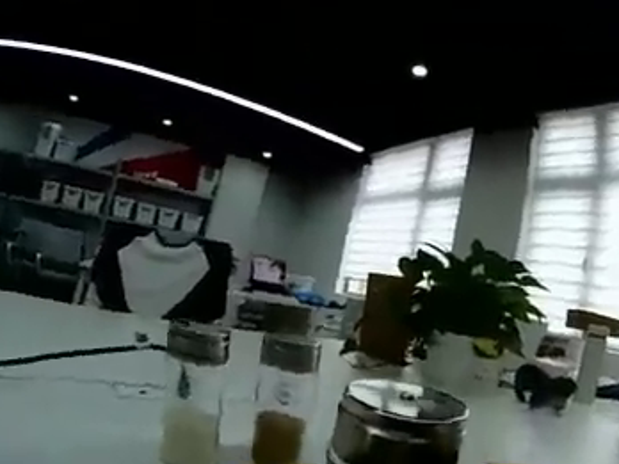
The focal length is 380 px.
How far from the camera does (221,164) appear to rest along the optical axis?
532.7cm

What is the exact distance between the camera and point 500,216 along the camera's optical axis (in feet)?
8.49

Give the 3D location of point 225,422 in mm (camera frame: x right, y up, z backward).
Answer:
(-108, -209, -385)

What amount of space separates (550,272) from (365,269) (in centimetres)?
214.9

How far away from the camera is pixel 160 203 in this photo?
15.710 ft

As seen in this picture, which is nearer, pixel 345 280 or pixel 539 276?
pixel 539 276

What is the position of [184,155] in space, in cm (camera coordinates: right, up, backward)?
(-182.9, 112.9, -512.2)

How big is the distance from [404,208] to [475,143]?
40.05 inches

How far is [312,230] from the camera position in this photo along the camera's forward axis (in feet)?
17.28

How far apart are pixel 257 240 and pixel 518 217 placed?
12.056 ft

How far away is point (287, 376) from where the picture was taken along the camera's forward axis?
30.3 centimetres

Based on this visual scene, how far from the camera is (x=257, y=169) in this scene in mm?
5479

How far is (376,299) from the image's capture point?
1083mm

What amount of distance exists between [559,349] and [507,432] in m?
1.32

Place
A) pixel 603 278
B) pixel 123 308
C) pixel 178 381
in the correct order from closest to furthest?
pixel 178 381 < pixel 123 308 < pixel 603 278

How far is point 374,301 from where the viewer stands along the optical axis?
3.564 feet

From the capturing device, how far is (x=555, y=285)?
6.790 feet

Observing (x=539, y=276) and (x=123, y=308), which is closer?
(x=123, y=308)

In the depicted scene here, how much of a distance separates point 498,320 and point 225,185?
4835mm

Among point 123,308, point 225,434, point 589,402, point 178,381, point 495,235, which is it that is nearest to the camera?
point 178,381

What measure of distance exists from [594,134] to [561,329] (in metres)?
1.45

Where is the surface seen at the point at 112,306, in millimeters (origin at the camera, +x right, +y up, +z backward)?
(-615, -189, -1023)

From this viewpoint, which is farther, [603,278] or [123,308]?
[603,278]
